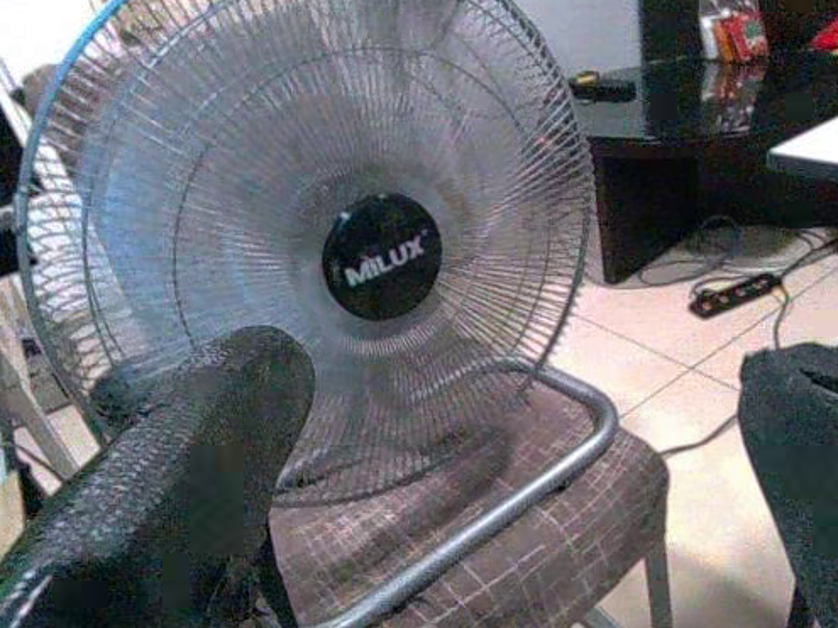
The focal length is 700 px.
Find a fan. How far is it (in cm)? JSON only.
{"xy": [308, 136], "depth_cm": 43.2}
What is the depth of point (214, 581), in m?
0.07
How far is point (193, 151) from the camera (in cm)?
41.2
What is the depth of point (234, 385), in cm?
7.9
